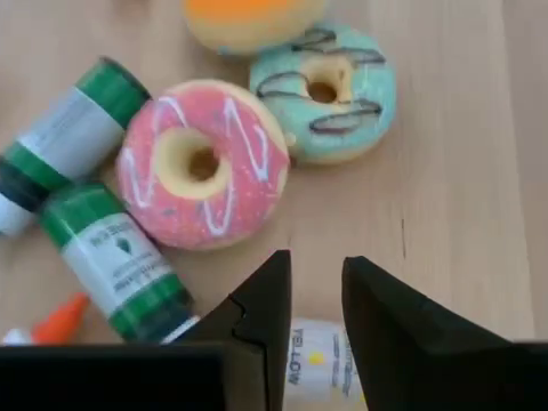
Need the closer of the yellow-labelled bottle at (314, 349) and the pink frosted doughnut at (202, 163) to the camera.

The yellow-labelled bottle.

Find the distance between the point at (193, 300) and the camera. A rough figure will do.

7 inches.

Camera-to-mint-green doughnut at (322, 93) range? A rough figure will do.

I'd say 8 inches.

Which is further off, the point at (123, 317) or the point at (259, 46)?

The more distant is the point at (259, 46).

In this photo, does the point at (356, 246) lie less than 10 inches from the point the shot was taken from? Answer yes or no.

Yes

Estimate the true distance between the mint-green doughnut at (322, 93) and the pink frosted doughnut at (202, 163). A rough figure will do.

Roughly 3 inches in a straight line.

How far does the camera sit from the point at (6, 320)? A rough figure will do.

The camera is 7 inches from the point at (6, 320).

